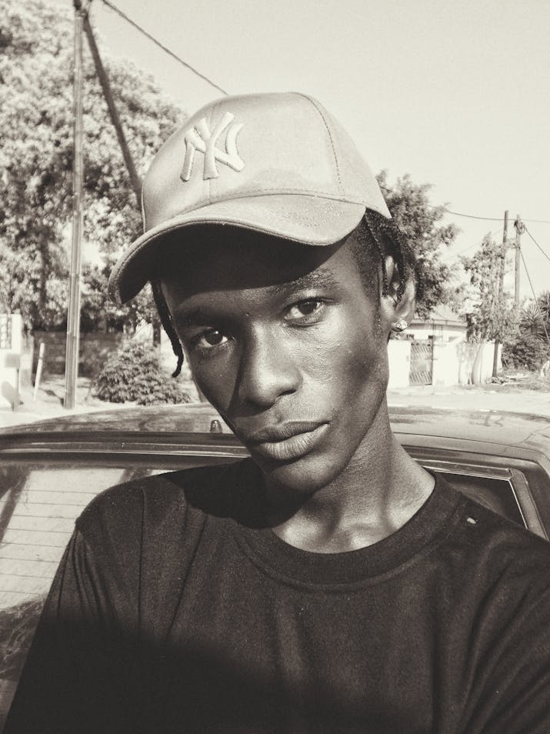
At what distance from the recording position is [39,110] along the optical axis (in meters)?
16.3

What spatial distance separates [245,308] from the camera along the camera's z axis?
1.11m

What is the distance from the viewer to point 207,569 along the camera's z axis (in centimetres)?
118

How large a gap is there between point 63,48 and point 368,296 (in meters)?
18.5

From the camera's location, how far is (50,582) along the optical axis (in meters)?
2.19

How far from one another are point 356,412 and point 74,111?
13.9 meters

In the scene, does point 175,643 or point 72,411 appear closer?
point 175,643

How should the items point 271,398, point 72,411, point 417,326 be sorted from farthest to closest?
point 417,326
point 72,411
point 271,398

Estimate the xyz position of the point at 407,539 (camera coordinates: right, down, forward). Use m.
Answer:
(0.19, 0.25, 1.10)

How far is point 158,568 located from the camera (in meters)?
1.20

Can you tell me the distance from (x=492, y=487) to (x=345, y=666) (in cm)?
113

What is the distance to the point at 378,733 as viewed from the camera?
0.99 metres

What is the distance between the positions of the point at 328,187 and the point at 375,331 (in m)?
0.24

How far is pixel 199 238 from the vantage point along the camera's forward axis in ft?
3.76

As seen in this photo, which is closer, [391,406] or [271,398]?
[271,398]

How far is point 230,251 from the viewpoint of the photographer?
113 centimetres

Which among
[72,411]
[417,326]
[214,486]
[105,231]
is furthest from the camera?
[417,326]

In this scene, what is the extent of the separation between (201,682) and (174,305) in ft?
1.87

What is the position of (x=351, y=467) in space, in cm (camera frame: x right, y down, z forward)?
(13, 16, 123)

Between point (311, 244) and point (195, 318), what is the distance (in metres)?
0.23

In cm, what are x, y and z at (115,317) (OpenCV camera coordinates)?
(-484, -150, 2276)

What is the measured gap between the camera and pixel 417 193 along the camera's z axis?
2129 centimetres
